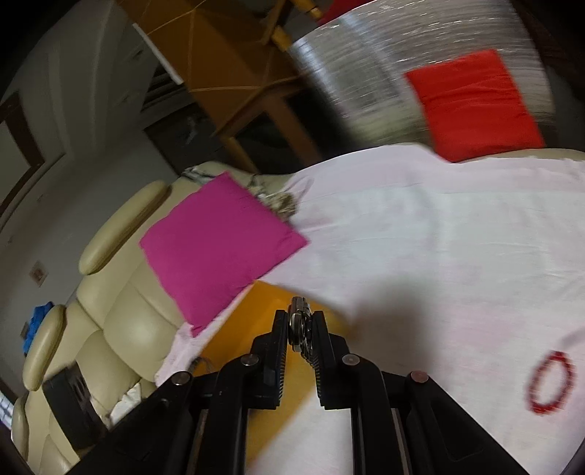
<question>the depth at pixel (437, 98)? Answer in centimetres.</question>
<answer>~47.6 centimetres.</answer>
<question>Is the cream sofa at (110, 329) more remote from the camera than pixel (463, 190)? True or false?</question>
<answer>True.</answer>
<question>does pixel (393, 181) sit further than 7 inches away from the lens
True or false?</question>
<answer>True.</answer>
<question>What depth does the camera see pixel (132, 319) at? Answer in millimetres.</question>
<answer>~540 millimetres.</answer>
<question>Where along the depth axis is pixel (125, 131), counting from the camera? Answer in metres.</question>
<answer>~2.798 metres.</answer>
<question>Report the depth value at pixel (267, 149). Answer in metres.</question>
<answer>~0.914 metres.</answer>
